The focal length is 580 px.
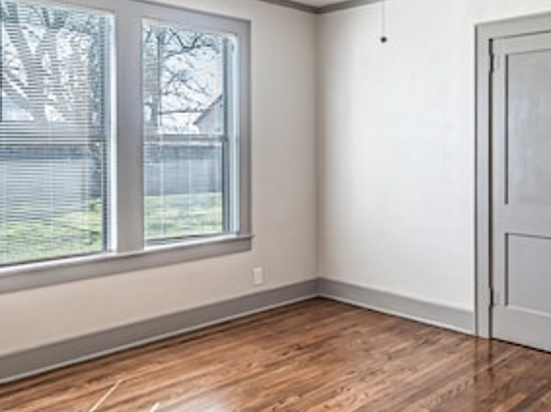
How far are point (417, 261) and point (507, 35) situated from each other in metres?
1.96

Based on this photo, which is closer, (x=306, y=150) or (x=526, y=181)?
(x=526, y=181)

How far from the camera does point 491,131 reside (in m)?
4.13

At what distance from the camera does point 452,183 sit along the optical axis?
14.6ft

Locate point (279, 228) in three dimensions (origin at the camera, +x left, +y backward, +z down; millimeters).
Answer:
(-64, -5386, 190)

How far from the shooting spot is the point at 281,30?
519cm

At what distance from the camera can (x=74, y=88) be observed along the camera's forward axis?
13.5 feet

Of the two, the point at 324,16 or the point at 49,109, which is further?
the point at 324,16

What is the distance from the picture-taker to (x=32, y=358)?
406 cm

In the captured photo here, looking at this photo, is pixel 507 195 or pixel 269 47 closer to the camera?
pixel 507 195

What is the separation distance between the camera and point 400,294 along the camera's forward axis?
4.95m

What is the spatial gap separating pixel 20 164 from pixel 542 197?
3.45 m

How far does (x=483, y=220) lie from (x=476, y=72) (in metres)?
1.12

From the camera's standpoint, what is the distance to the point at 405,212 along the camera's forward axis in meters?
4.85

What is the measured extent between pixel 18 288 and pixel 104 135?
1.12m

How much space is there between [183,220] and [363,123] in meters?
1.75

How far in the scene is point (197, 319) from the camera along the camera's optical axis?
487 cm

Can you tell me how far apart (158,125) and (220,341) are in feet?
5.51

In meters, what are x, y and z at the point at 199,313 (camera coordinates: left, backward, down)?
(0.56, -4.87, 0.84)

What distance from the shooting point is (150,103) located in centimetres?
450

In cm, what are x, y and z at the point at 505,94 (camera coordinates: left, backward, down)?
(-169, -402, -82)
